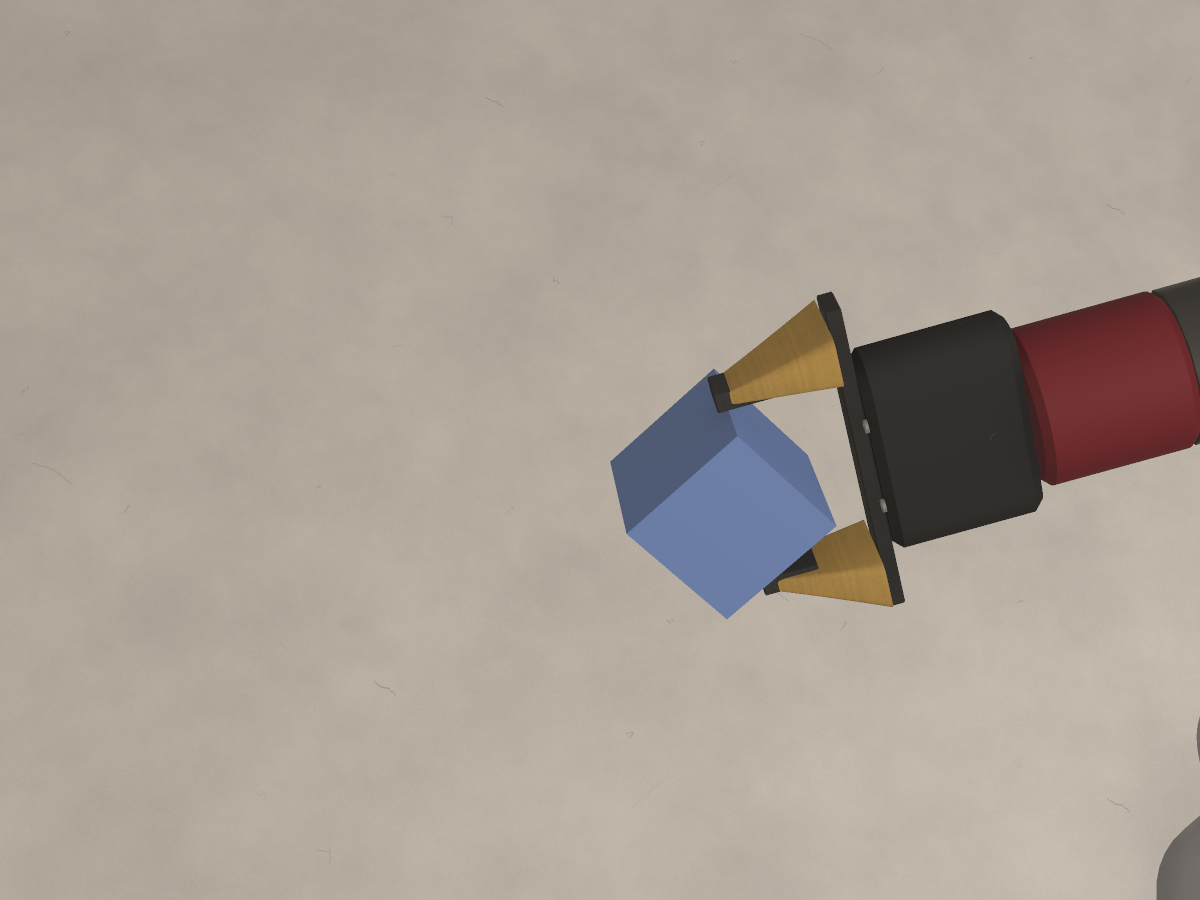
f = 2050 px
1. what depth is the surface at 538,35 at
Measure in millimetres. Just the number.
1024
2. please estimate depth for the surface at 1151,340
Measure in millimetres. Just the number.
717
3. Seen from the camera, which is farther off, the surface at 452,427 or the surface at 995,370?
surface at 452,427
